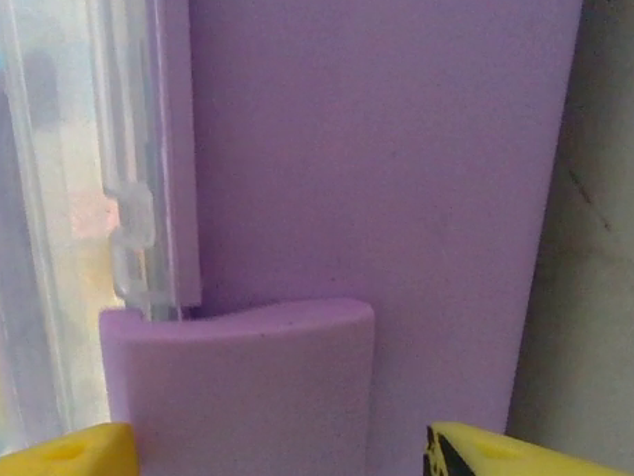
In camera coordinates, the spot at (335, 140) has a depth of 86 millimetres.
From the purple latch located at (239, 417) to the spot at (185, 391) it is 10 millimetres.
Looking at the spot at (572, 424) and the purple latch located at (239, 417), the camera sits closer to the purple latch located at (239, 417).
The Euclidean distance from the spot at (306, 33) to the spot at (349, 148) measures 19 millimetres.
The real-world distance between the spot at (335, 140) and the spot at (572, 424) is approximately 88 millimetres.
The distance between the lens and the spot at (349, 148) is 87 millimetres.
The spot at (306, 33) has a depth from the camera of 80 millimetres.
